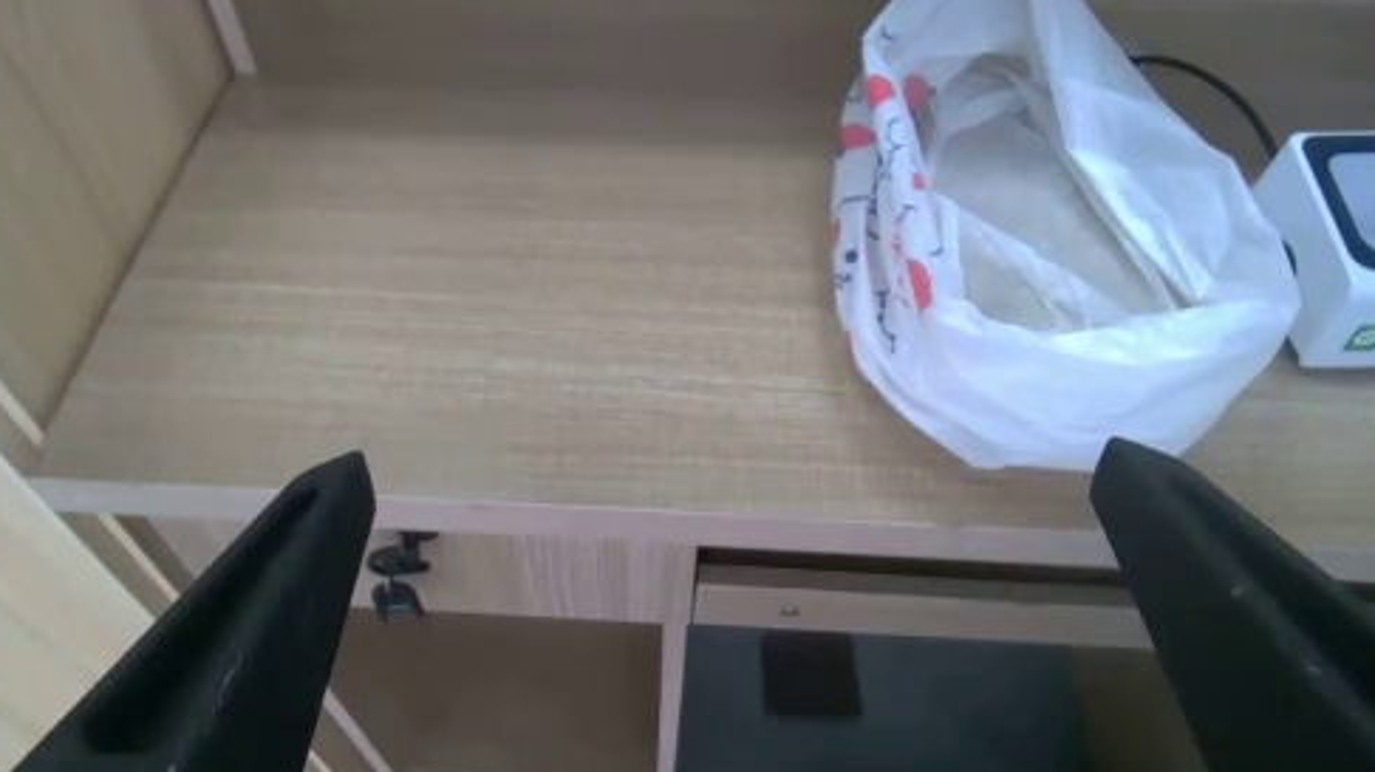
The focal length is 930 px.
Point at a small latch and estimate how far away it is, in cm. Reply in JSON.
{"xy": [397, 569], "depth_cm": 45.7}
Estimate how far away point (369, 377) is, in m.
0.45
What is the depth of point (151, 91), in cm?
49.8
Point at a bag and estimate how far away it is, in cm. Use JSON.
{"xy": [1045, 233], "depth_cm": 50.7}
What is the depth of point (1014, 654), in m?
1.12
